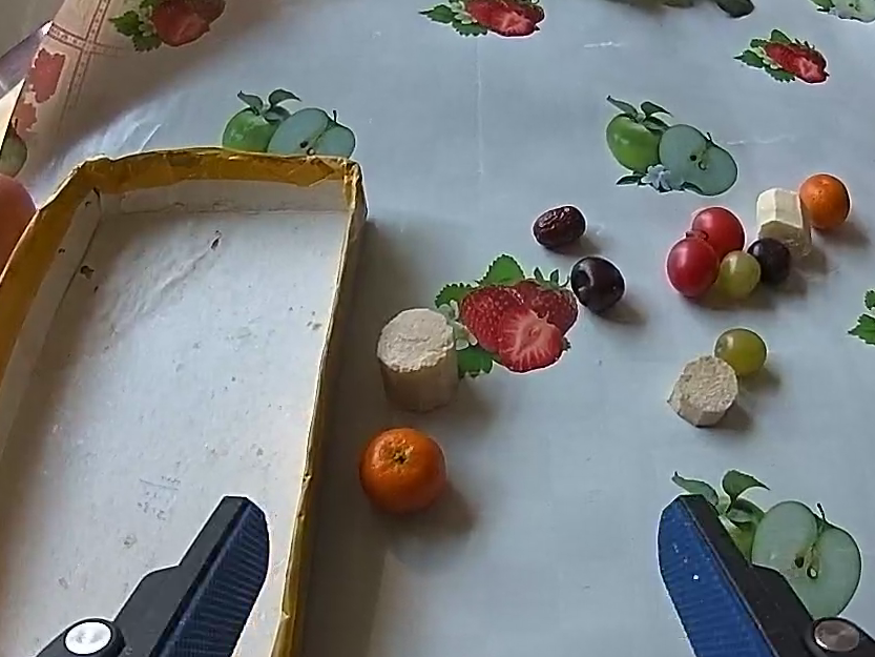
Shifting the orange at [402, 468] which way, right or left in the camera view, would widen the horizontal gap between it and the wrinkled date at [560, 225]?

left

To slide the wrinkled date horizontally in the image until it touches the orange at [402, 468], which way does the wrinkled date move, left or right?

left

